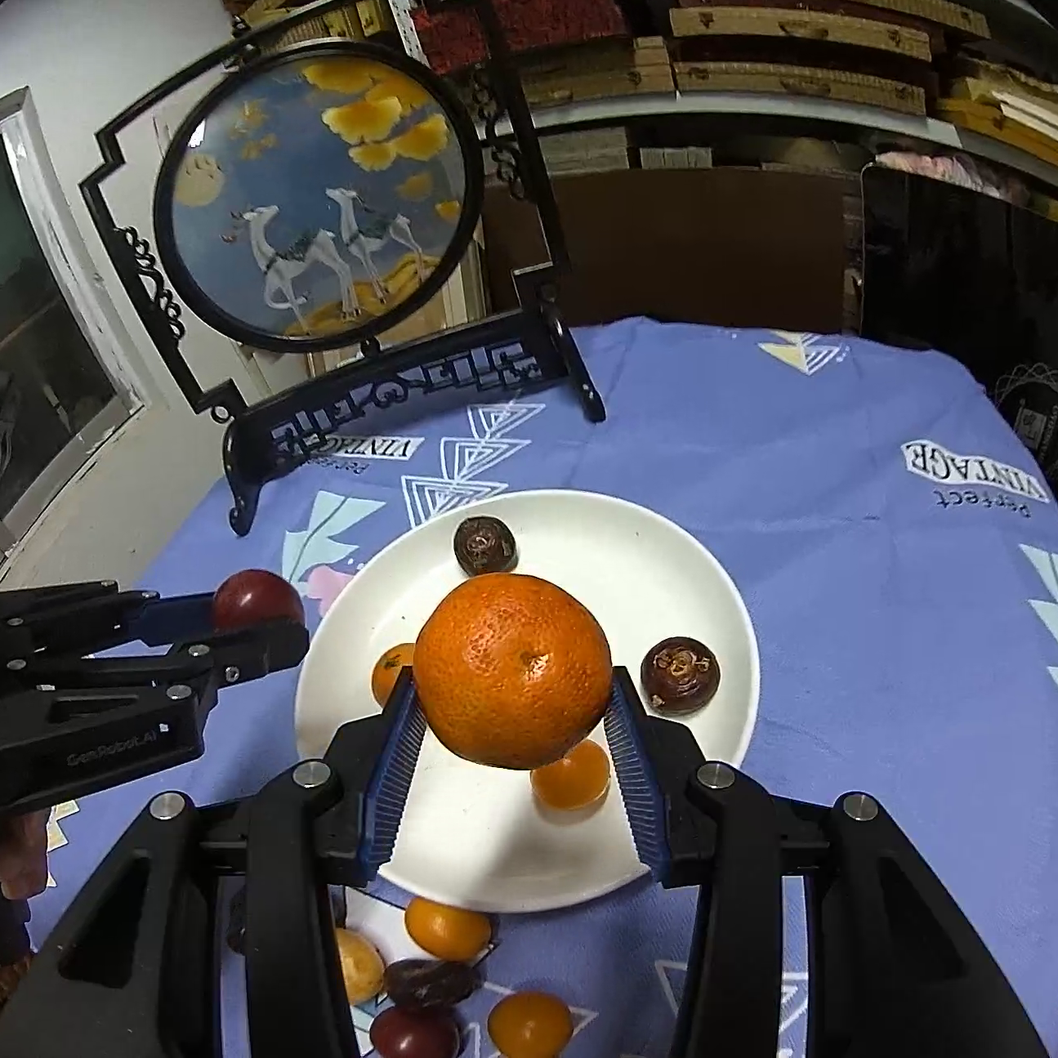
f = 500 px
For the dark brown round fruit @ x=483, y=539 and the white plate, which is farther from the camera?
the dark brown round fruit
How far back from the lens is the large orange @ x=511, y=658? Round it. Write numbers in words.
ten centimetres
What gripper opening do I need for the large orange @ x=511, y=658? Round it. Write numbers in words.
four centimetres
